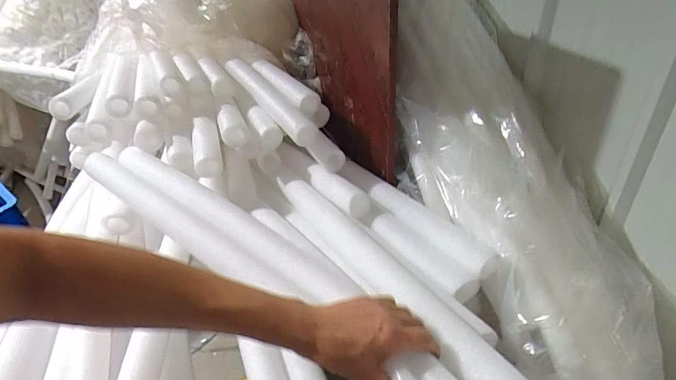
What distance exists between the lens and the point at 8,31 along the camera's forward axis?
1700mm

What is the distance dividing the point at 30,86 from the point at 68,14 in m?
0.352

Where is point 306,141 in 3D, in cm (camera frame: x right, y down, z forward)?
(-5.3, -8.2, 69.6)

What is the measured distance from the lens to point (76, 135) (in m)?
0.775

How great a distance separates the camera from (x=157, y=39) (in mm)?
872

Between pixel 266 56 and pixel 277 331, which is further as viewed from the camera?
pixel 266 56

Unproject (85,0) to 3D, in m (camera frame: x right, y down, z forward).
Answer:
(-1.089, -0.817, 1.754)

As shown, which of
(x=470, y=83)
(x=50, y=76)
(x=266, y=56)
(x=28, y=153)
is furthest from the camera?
(x=28, y=153)

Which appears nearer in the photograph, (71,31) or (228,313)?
(228,313)

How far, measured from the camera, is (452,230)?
1.954ft

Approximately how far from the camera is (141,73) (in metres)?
0.911

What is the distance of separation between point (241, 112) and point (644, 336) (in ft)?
2.362

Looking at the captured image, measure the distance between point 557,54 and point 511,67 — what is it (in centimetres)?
7.7

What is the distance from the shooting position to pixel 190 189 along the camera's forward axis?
61.2 cm

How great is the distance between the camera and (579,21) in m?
0.652

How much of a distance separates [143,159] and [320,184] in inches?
11.65

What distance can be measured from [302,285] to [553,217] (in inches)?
14.23

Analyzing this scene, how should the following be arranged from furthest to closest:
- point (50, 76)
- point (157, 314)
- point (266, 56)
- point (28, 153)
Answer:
point (28, 153) > point (50, 76) > point (266, 56) > point (157, 314)

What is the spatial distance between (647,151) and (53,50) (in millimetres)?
2024

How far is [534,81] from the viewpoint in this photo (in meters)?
0.739

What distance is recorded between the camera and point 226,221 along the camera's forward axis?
55.5 centimetres

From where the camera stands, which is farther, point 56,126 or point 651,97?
point 56,126

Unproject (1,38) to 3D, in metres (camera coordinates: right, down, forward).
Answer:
(-1.402, -0.630, 1.691)
